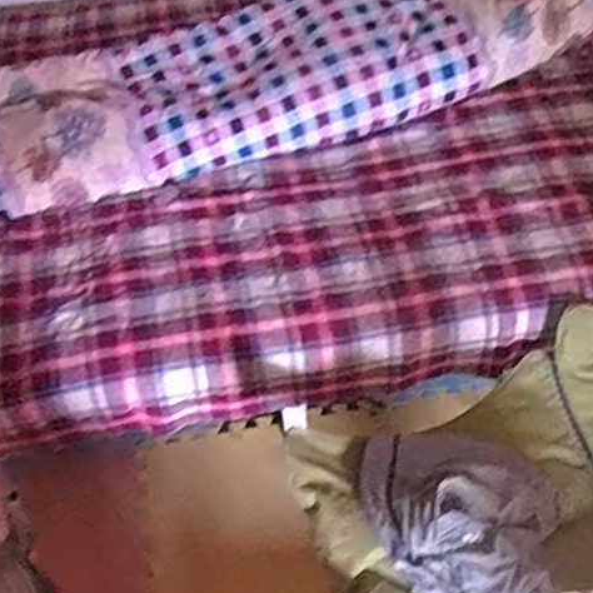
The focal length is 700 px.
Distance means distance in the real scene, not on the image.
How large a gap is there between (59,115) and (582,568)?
1.20 metres

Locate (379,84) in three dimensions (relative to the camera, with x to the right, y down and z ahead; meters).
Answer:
(0.161, -0.410, 1.397)

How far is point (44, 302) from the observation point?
126.4 centimetres

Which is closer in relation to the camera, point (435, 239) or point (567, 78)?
point (435, 239)

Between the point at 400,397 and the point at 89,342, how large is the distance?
72.4 centimetres

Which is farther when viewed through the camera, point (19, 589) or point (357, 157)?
point (357, 157)

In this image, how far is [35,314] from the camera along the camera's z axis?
1.25m

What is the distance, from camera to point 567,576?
3.305 feet

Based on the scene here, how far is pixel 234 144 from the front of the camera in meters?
1.40

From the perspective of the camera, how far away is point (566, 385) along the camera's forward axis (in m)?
1.23

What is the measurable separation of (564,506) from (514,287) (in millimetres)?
383

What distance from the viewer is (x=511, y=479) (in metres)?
1.04

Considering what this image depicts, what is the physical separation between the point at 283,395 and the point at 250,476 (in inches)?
16.59

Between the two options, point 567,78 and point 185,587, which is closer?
point 185,587

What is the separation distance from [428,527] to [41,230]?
89.5 centimetres

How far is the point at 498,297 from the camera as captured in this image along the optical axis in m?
1.25

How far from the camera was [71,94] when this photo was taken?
1428 mm

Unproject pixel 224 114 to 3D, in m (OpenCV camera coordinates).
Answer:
(-0.142, -0.356, 1.406)

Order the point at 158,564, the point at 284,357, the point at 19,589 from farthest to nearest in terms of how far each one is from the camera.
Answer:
1. the point at 158,564
2. the point at 284,357
3. the point at 19,589

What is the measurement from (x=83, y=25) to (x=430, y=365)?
3.636 ft

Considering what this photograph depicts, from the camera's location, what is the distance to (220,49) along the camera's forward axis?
1.46 m

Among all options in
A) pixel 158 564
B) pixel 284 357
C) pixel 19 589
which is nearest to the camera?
pixel 19 589

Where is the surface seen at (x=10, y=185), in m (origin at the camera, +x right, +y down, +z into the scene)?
(-0.535, -0.206, 1.324)
